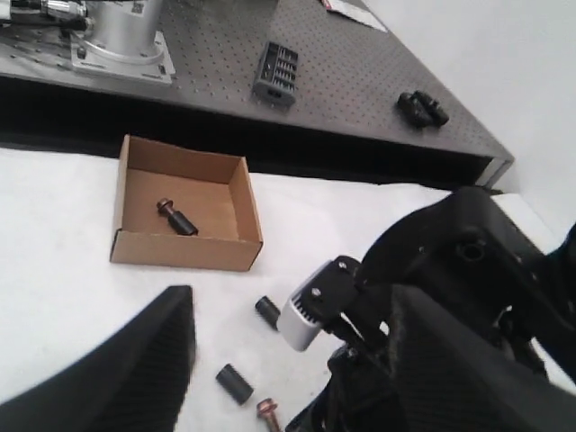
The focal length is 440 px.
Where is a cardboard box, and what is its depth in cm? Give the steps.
Location: (184, 252)
Edge pixels: (116, 198), (256, 211)
Size in pixels = √((256 − 116)² + (211 − 198)²) = 141 px
Real size ≈ 15.4 cm
Depth = focal length × real size ÷ size in pixels = 440 × 15.4 ÷ 141 = 48.1 cm
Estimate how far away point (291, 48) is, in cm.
92.8
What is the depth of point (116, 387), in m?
0.071
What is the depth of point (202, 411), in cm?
38.4
